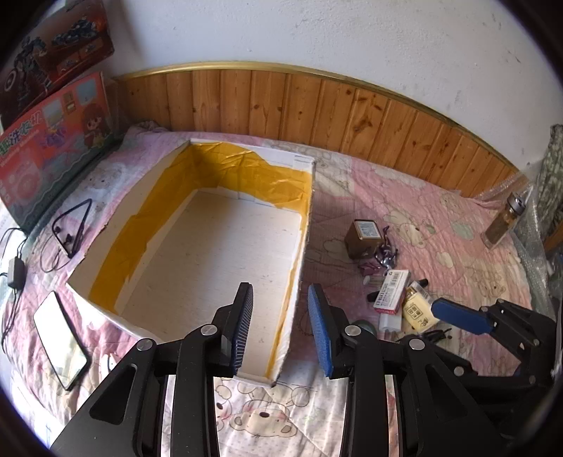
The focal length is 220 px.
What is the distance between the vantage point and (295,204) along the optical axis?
0.389 m

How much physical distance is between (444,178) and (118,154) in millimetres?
1050

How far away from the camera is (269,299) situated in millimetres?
290

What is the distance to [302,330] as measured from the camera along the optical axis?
0.265 meters

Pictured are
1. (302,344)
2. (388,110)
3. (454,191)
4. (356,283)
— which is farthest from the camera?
(454,191)

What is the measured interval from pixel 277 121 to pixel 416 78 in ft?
1.365

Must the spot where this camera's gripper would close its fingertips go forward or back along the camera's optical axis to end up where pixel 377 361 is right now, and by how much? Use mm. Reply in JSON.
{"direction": "back", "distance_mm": 73}

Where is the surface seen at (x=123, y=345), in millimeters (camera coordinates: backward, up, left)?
(-210, -153, 211)

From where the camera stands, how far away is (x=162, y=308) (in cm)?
25.6

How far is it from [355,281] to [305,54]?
1.727 feet

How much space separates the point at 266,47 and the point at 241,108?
194 mm

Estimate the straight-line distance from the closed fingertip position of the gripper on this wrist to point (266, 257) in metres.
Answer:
0.205

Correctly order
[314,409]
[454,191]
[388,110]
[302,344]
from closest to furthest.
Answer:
[314,409]
[302,344]
[388,110]
[454,191]

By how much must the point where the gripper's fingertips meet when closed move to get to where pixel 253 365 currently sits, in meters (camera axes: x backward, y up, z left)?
(-0.098, -0.126, 0.030)

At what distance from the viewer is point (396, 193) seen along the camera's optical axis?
1.637 ft

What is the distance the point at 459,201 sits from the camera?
54.2 centimetres

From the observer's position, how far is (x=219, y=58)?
0.425 metres

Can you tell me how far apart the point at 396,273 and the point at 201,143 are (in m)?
0.376

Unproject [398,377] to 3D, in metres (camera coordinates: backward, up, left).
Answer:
(-0.059, -0.054, -0.045)

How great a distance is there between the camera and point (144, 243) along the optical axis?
280mm

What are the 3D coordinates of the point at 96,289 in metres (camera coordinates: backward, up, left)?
(-0.186, -0.067, 0.217)

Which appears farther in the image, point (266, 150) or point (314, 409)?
point (266, 150)

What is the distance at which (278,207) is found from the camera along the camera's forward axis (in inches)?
15.90

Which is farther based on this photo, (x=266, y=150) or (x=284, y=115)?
(x=284, y=115)

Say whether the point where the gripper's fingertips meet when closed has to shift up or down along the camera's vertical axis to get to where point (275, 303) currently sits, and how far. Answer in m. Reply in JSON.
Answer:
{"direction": "down", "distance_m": 0.062}

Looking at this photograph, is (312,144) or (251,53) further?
(312,144)

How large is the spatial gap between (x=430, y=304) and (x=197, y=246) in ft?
1.196
